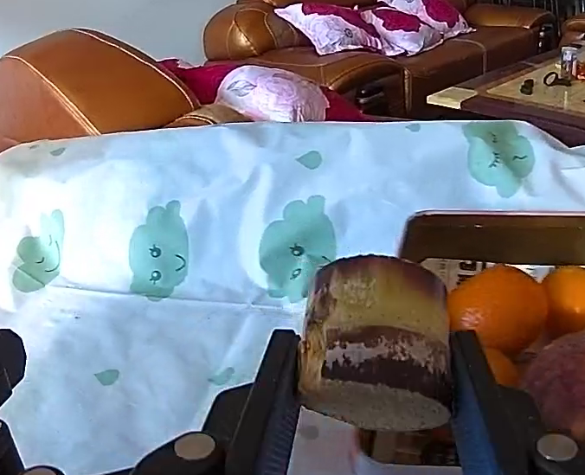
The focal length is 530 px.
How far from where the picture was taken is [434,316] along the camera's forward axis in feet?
0.357

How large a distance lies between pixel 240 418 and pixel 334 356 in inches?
0.92

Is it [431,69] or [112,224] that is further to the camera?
[431,69]

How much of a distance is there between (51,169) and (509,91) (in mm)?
1598

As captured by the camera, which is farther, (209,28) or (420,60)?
(209,28)

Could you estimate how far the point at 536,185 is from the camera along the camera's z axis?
0.261 metres

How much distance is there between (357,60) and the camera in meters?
2.154

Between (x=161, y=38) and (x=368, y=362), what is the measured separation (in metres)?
2.683

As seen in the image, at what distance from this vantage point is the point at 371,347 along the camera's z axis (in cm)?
10.1

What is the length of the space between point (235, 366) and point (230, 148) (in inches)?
5.84

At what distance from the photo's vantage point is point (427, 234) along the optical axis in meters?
0.263

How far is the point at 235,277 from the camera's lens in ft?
1.017

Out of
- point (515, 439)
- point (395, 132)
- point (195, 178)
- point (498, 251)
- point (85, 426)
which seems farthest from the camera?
point (195, 178)

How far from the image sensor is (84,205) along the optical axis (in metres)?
0.348

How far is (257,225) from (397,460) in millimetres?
165

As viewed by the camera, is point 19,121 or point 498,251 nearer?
point 498,251

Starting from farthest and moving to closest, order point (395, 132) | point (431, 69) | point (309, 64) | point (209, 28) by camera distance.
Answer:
point (209, 28) → point (431, 69) → point (309, 64) → point (395, 132)

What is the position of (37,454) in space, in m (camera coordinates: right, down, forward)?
(-0.119, 0.099, 0.209)

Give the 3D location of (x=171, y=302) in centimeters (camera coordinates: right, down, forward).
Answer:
(-7.1, 3.8, 30.4)

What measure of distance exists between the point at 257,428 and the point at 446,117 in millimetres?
1699

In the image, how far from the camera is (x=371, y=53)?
88.16 inches

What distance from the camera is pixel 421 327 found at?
0.345ft

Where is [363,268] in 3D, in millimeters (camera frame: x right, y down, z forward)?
(15, 7, 113)
